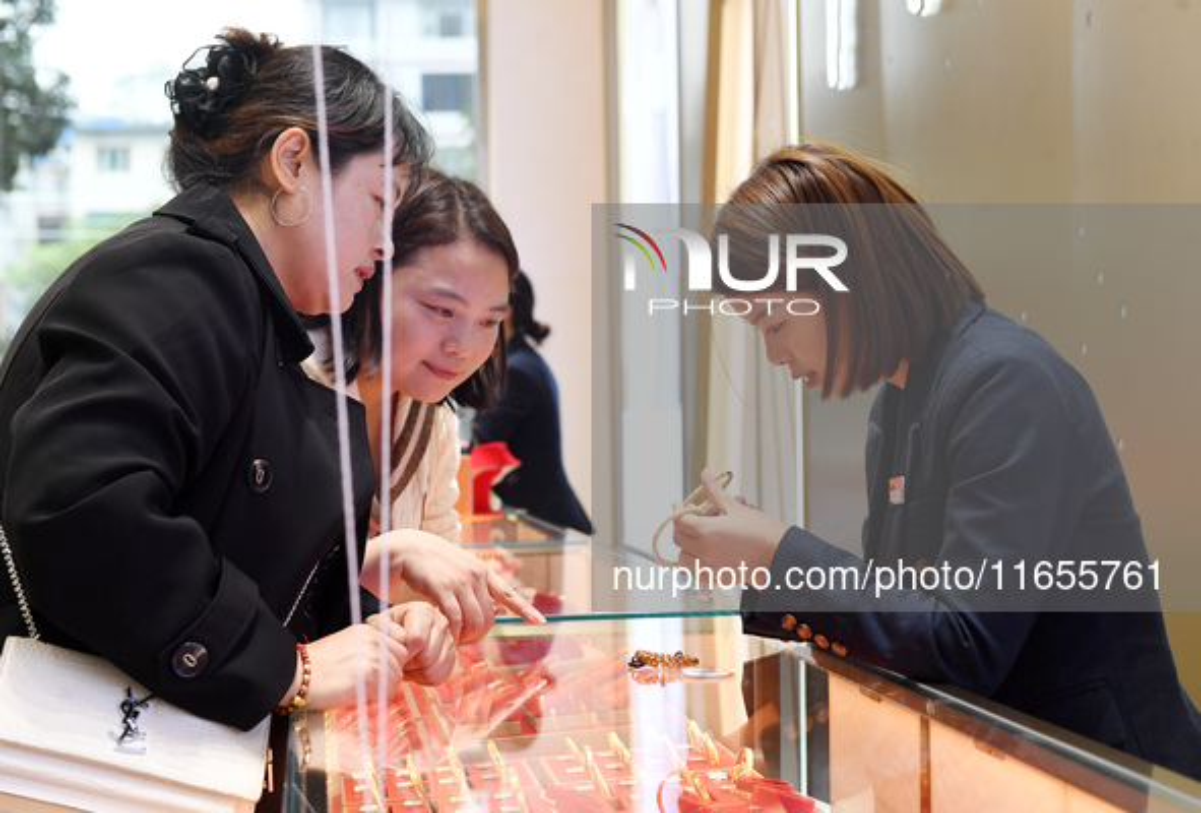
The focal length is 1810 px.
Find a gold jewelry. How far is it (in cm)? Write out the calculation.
Location: (687, 511)
Edge pixels: (653, 553), (726, 472)
Size in the image = √((726 − 653)² + (553 − 472)²) = 109 px
Real size ≈ 6.8 cm
Depth = focal length × real size / size in the image = 1810 × 6.8 / 109 = 112.9 cm
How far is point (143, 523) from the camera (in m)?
0.906
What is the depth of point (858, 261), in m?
1.116
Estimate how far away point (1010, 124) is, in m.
1.301
